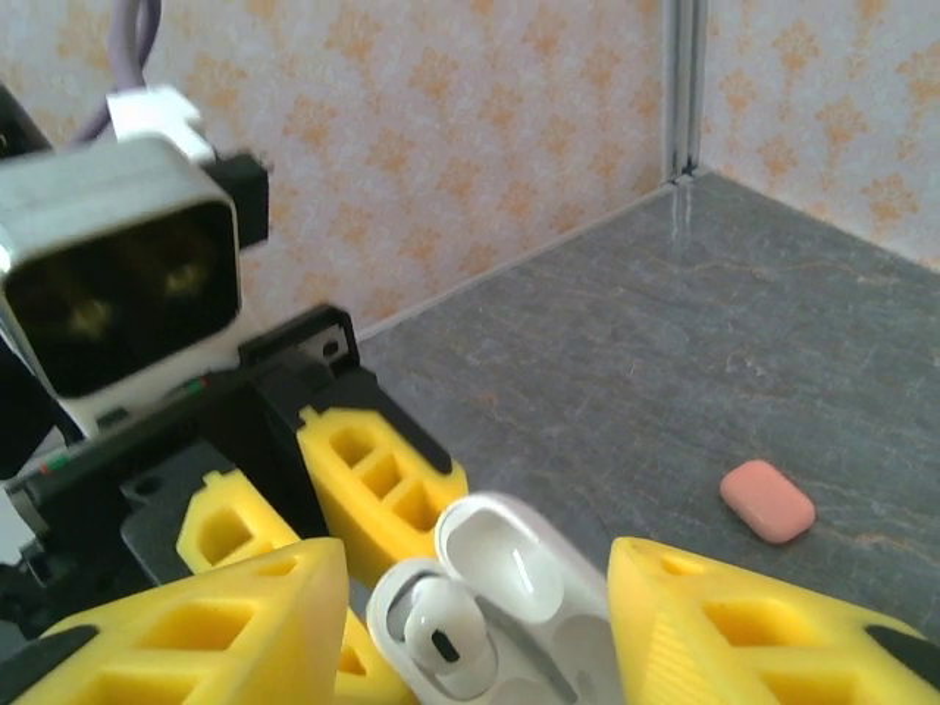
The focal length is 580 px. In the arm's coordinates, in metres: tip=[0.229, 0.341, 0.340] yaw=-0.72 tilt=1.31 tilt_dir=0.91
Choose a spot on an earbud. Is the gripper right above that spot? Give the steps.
Earbud: pixel (448, 642)
Spot straight below the gripper: (507, 631)
Error right in the picture ≈ -0.010 m
Error up in the picture ≈ -0.004 m
Picture right, in the arm's axes = (cos(yaw), sin(yaw)) = (cos(-0.72), sin(-0.72)) = (0.752, -0.659)
Picture up, in the arm's axes = (-sin(yaw), cos(yaw)) = (0.659, 0.752)
Move = error right · picture right + error up · picture up = -0.010 · (0.752, -0.659) + (-0.004) · (0.659, 0.752) = (-0.010, 0.004) m
Goal = tip + move = (0.229, 0.341) + (-0.010, 0.004) = (0.219, 0.345) m
Distance to move = √((-0.010)² + 0.004²) = 0.011 m
Lined up (within 0.02 m)? 0.011 < 0.02, so yes
